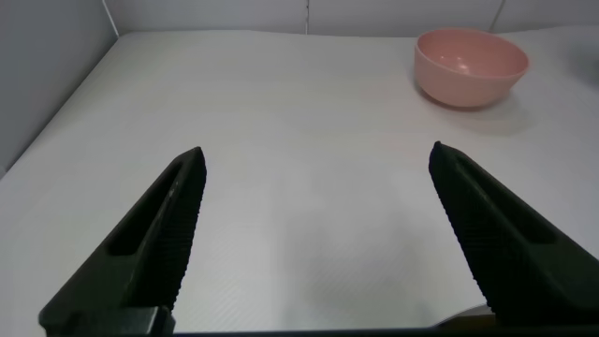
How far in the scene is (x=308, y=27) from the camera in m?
0.63

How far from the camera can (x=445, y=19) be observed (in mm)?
624

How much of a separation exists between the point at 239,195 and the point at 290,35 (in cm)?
41.3

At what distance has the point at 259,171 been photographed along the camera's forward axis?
1.142ft

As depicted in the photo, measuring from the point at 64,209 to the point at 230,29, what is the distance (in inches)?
18.37

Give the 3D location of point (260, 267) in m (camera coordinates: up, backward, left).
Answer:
(-0.088, -0.267, 0.029)

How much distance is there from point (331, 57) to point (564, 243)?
517 mm

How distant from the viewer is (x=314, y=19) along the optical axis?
0.61 metres

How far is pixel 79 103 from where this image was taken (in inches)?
17.27

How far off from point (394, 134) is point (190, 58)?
37.7 centimetres

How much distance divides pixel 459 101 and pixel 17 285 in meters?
0.52

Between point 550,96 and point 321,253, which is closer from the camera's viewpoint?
point 321,253

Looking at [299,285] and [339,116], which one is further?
[339,116]

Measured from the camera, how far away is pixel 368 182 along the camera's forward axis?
338 mm

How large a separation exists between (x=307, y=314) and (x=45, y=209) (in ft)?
0.94

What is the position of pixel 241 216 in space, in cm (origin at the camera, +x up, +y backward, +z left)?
(-5.0, -30.5, 5.2)

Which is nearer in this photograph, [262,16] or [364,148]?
[364,148]

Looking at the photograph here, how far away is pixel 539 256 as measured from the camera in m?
0.07

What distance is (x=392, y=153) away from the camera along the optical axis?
14.59 inches

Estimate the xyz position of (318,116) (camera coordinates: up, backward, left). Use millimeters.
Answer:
(71, -421, -35)

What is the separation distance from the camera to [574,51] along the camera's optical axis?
0.57 meters

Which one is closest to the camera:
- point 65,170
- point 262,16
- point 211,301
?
point 211,301

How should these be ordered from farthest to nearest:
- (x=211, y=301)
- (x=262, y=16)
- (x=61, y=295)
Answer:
(x=262, y=16) → (x=211, y=301) → (x=61, y=295)
